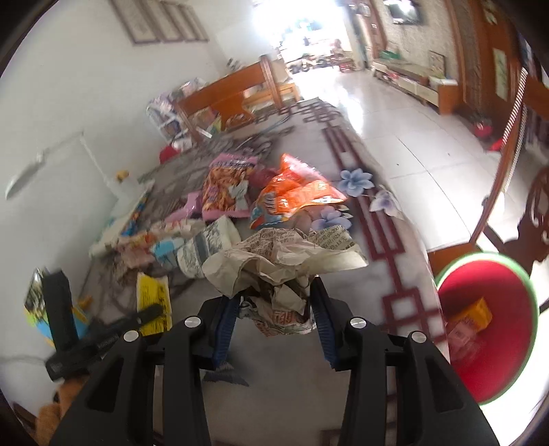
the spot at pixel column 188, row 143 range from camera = 108.8 cm
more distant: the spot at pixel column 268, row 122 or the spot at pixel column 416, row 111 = The spot at pixel column 416, row 111
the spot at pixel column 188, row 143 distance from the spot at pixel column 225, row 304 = 123.7 cm
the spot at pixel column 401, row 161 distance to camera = 131.4 cm
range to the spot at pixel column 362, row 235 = 24.1 cm
